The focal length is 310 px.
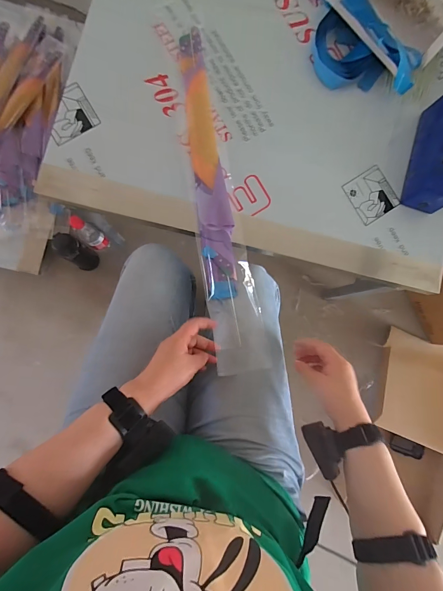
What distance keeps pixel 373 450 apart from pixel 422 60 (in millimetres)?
693

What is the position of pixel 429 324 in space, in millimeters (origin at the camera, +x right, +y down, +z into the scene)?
(678, 95, 1015)

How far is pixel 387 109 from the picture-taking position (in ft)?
2.037

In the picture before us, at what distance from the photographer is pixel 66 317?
100.3cm

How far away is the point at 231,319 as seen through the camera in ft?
1.675

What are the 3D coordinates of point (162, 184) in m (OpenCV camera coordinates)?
(-0.108, -0.201, 0.566)

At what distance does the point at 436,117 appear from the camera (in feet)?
1.878

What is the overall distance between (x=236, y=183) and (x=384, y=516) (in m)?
0.552

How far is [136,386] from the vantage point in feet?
1.271

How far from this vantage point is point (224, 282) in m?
0.521

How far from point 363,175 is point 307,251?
18.5 centimetres

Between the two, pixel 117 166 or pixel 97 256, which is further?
pixel 97 256

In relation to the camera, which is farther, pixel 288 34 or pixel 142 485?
pixel 288 34

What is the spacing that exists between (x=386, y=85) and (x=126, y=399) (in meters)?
0.746

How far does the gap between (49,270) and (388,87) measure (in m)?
0.980

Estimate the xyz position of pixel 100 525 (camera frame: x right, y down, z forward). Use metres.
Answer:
(-0.109, 0.207, 0.279)

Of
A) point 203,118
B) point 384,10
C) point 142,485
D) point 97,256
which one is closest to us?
point 142,485

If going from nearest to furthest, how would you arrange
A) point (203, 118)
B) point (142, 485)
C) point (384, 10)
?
point (142, 485) → point (203, 118) → point (384, 10)

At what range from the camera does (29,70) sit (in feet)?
2.891

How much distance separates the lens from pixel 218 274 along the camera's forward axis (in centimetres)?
52.5

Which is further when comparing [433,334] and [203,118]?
[433,334]

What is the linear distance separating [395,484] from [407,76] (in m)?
0.664

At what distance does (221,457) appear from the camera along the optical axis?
1.292 ft
